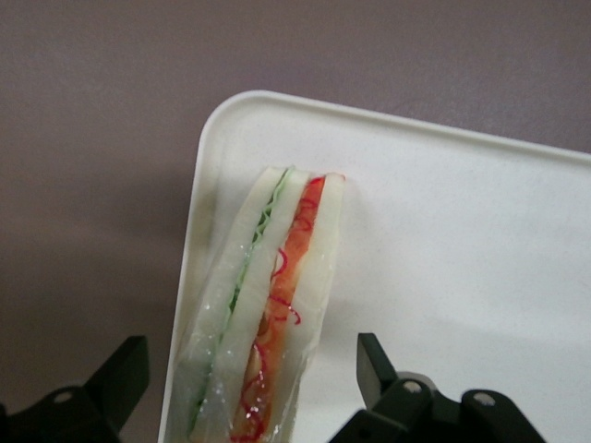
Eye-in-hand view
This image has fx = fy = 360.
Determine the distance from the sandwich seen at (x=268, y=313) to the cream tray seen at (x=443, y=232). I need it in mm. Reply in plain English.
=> It's about 114 millimeters.
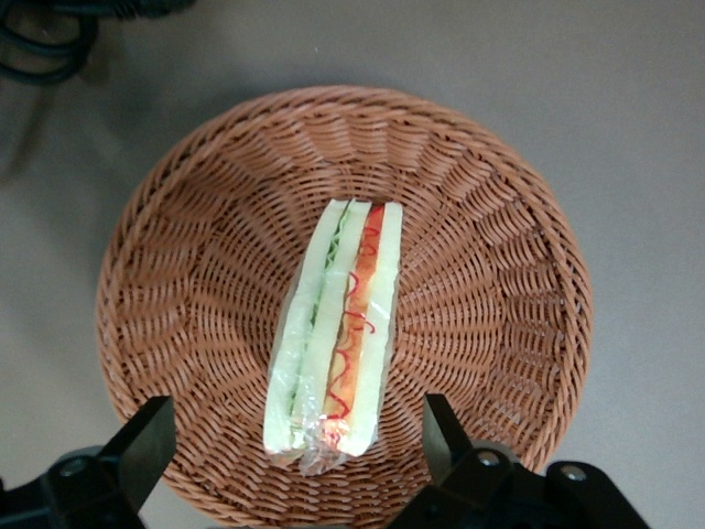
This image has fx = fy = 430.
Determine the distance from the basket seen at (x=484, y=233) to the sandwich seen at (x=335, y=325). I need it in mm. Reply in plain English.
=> It's about 126 millimeters.
